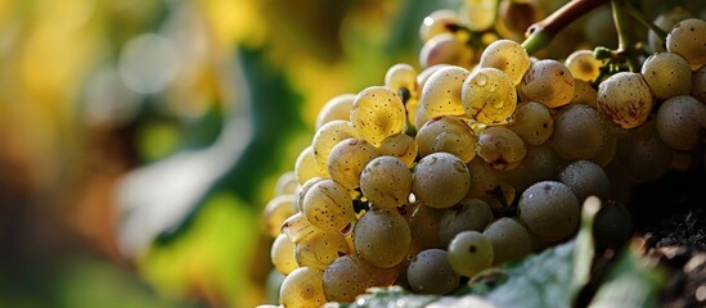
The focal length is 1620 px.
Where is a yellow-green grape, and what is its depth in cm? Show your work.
Position in the image: (441, 95)
Endpoints: (419, 126), (461, 67)
Span in pixels = √((461 - 419)² + (126 - 67)²) = 72 px
True span ≈ 1.7 cm
Distance from the camera = focal length · true span / span in pixels = 1620 · 1.7 / 72 = 38.2 cm
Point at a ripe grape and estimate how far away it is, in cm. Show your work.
Position in the image: (378, 114)
Endpoints: (377, 86), (378, 145)
Span in pixels = √((378 - 377)² + (145 - 86)²) = 59 px
True span ≈ 1.4 cm
Distance from the camera = focal length · true span / span in pixels = 1620 · 1.4 / 59 = 38.4 cm
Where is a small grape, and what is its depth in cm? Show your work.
Position in the image: (549, 211)
Endpoints: (522, 193), (575, 229)
Span in pixels = √((575 - 522)² + (229 - 193)²) = 64 px
True span ≈ 1.4 cm
Distance from the camera = focal length · true span / span in pixels = 1620 · 1.4 / 64 = 35.4 cm
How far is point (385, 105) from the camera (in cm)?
38.3
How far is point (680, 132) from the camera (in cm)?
38.1
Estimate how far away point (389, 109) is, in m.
0.383
